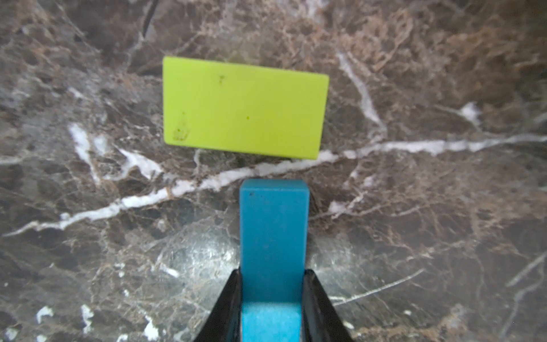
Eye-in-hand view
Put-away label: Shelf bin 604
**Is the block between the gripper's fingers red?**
No, the block between the gripper's fingers is blue.

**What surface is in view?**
It is a brown and grey marbled surface with white veins.

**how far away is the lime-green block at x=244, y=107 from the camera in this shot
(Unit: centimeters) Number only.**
7.1

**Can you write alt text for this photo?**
Dark gripper fingers at a blue block, with a lime-green block nearby on a marbled surface.

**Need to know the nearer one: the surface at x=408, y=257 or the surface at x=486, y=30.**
surface at x=486, y=30

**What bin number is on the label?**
The label says bin 604.

